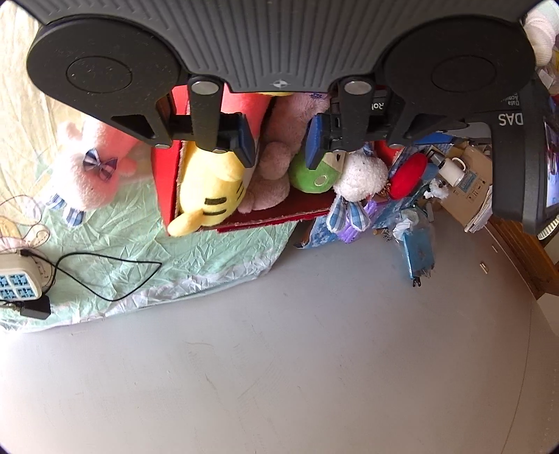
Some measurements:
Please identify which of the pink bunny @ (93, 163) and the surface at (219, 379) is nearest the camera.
pink bunny @ (93, 163)
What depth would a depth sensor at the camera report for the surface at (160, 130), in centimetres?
7.6
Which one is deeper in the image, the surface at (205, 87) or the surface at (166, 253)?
surface at (166, 253)
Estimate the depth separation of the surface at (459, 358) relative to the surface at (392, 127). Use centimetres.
70.0
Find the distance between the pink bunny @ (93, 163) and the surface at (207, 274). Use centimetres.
41.8
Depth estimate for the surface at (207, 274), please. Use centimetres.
58.9
